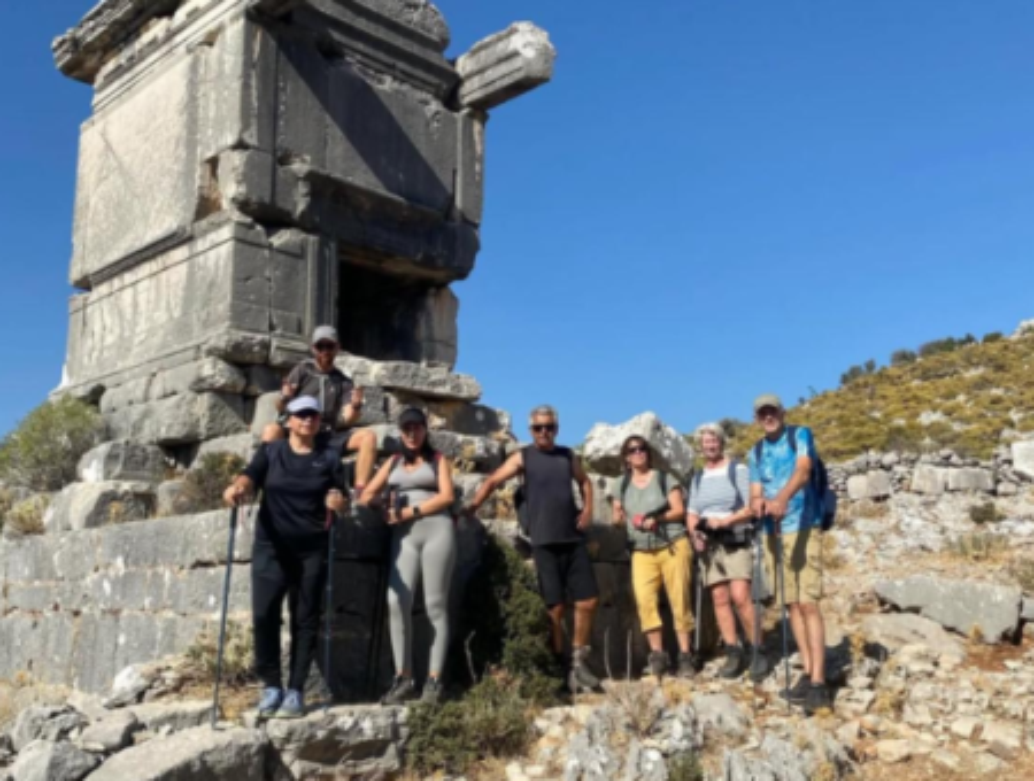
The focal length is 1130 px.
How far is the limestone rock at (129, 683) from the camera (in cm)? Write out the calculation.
Endpoints: (144, 663), (111, 708)
True span ≈ 32.4 cm
Apparent span = √((144 − 111)² + (708 − 663)²) = 56 px
Distance = focal length × true span ÷ apparent span = 1130 × 32.4 ÷ 56 = 653.8 cm
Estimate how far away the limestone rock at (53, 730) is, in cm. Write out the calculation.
Endpoints: (10, 735), (85, 715)
True span ≈ 40.9 cm
Apparent span = √((85 − 10)² + (735 − 715)²) = 78 px
Distance = focal length × true span ÷ apparent span = 1130 × 40.9 ÷ 78 = 592.5 cm
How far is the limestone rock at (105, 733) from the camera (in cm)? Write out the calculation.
Endpoints: (83, 747), (135, 715)
True span ≈ 31.3 cm
Apparent span = √((135 − 83)² + (747 − 715)²) = 61 px
Distance = focal length × true span ÷ apparent span = 1130 × 31.3 ÷ 61 = 579.8 cm
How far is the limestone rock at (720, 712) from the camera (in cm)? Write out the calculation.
Endpoints: (695, 714), (747, 714)
True span ≈ 30.8 cm
Apparent span = 747 − 695 = 52 px
Distance = focal length × true span ÷ apparent span = 1130 × 30.8 ÷ 52 = 669.3 cm
